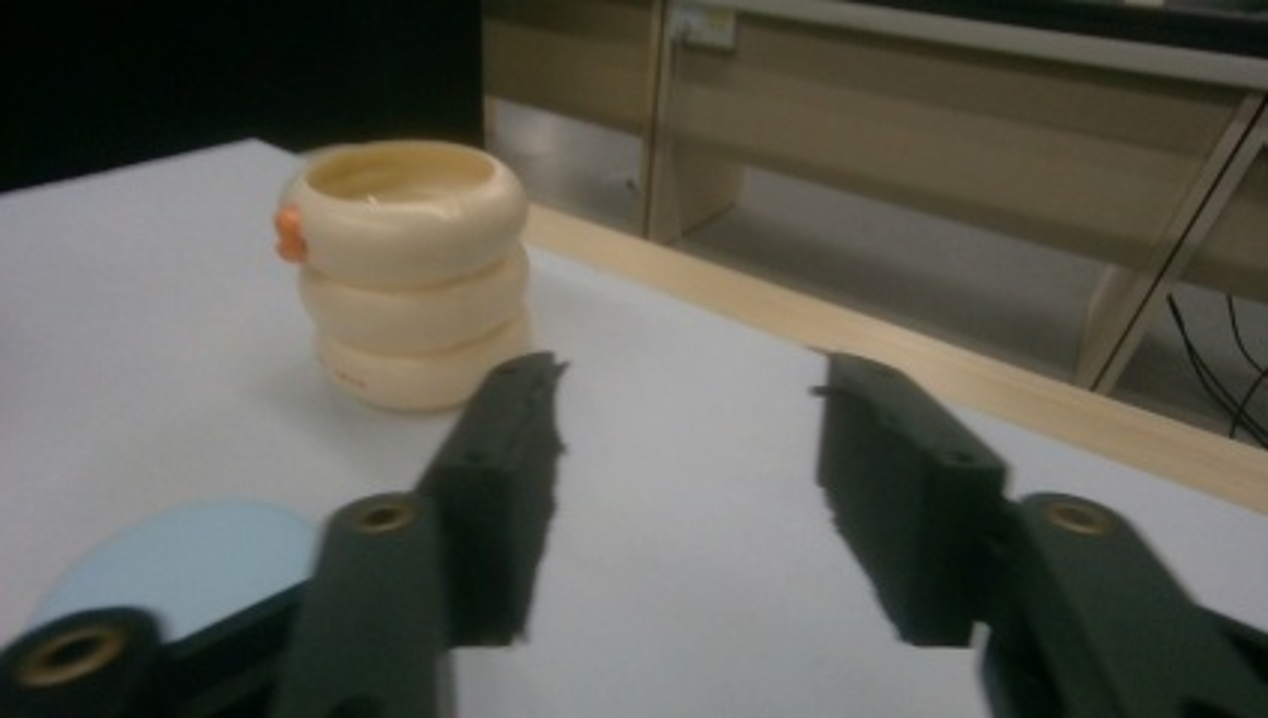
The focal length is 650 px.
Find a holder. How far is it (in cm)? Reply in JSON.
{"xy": [411, 276], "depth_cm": 25.7}
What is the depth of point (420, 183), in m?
0.322
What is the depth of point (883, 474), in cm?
7.9
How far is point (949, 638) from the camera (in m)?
0.075
